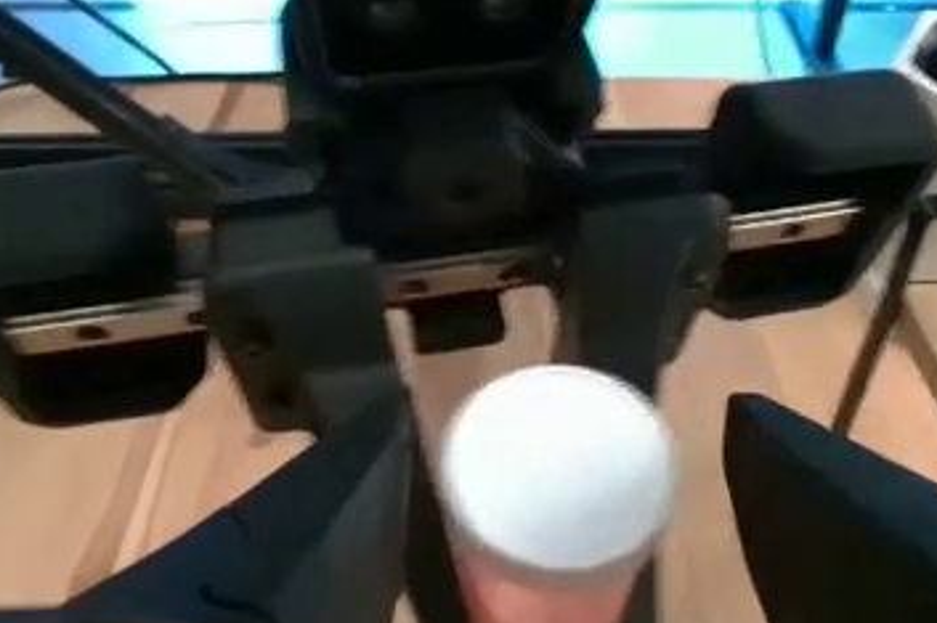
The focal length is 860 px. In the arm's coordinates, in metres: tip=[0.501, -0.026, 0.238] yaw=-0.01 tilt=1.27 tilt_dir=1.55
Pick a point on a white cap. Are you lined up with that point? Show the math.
White cap: at (550, 467)
Where the gripper would land if lowered straight down: (584, 427)
Offset right in the picture ≈ -0.005 m
Offset up in the picture ≈ -0.011 m
Picture right, in the arm's axes = (cos(yaw), sin(yaw)) = (cos(-0.01), sin(-0.01)) = (1.000, -0.010)
Picture up, in the arm's axes = (-sin(yaw), cos(yaw)) = (0.010, 1.000)
Move = offset right × picture right + offset up × picture up = -0.005 × (1.000, -0.010) + (-0.011) × (0.010, 1.000) = (-0.005, -0.011) m
Goal = tip + move = (0.501, -0.026) + (-0.005, -0.011) = (0.496, -0.037) m
Distance to move = √((-0.005)² + (-0.011)²) = 0.012 m
Lined up (within 0.02 m)? 0.012 < 0.02, so yes
